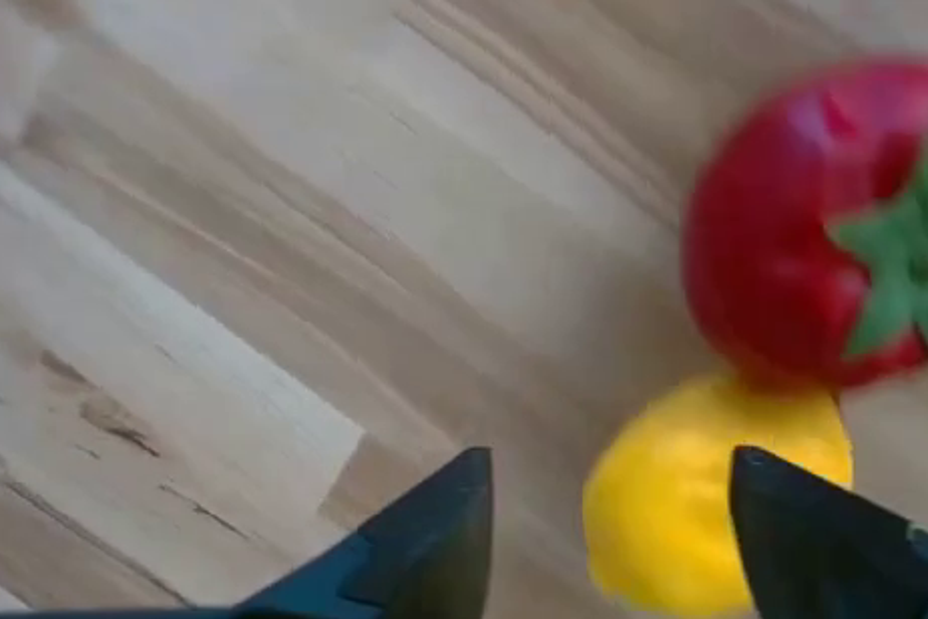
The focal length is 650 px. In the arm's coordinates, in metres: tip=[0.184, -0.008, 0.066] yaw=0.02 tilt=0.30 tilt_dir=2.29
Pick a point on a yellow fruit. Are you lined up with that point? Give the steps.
Yellow fruit: at (655, 505)
Spot straight below the gripper: (644, 418)
Error right in the image ~ 0.003 m
Error up in the image ~ -0.017 m
Image right, in the arm's axes = (cos(yaw), sin(yaw)) = (cos(0.02), sin(0.02)) = (1.000, 0.020)
Image up, in the arm's axes = (-sin(yaw), cos(yaw)) = (-0.020, 1.000)
Move = error right * image right + error up * image up = 0.003 * (1.000, 0.020) + (-0.017) * (-0.020, 1.000) = (0.003, -0.017) m
Goal = tip + move = (0.184, -0.008) + (0.003, -0.017) = (0.187, -0.025) m
Length of the move = sqrt(0.003**2 + (-0.017)**2) = 0.017 m
Lined up (within 0.02 m)? 0.017 < 0.02, so yes
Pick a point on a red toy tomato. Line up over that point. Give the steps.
Red toy tomato: at (874, 197)
Spot straight below the gripper: (644, 418)
Error right in the image ~ 0.039 m
Error up in the image ~ 0.046 m
Image right, in the arm's axes = (cos(yaw), sin(yaw)) = (cos(0.02), sin(0.02)) = (1.000, 0.020)
Image up, in the arm's axes = (-sin(yaw), cos(yaw)) = (-0.020, 1.000)
Move = error right * image right + error up * image up = 0.039 * (1.000, 0.020) + 0.046 * (-0.020, 1.000) = (0.038, 0.047) m
Goal = tip + move = (0.184, -0.008) + (0.038, 0.047) = (0.222, 0.039) m
Length of the move = sqrt(0.038**2 + 0.047**2) = 0.060 m
Already lined up (within 0.02 m)? 0.060 >= 0.02, so no
